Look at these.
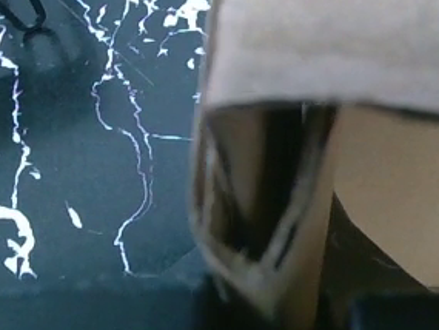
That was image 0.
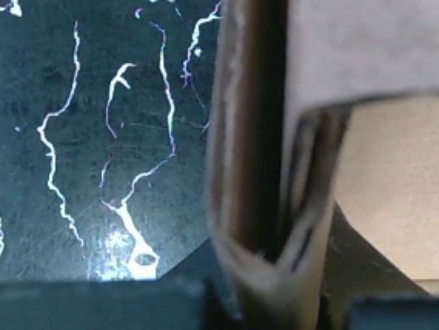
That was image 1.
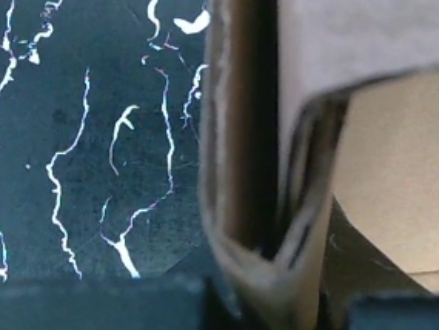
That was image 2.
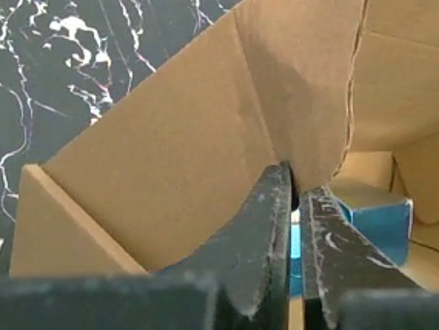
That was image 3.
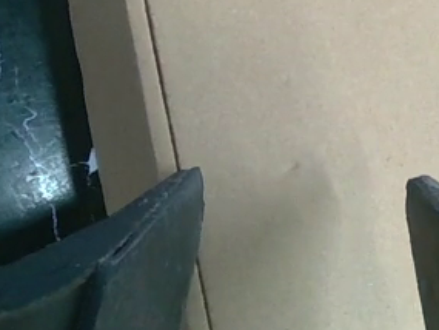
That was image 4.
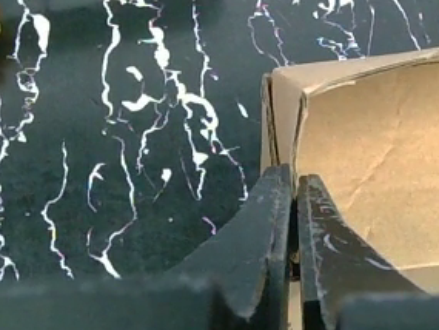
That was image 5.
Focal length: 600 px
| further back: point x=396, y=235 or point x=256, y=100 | Point x=256, y=100 |
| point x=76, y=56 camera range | 37.3 centimeters |
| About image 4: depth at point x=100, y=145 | 19.5 centimeters |
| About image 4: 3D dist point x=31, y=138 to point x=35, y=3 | 4.5 centimeters |
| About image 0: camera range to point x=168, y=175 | 24.6 centimeters |
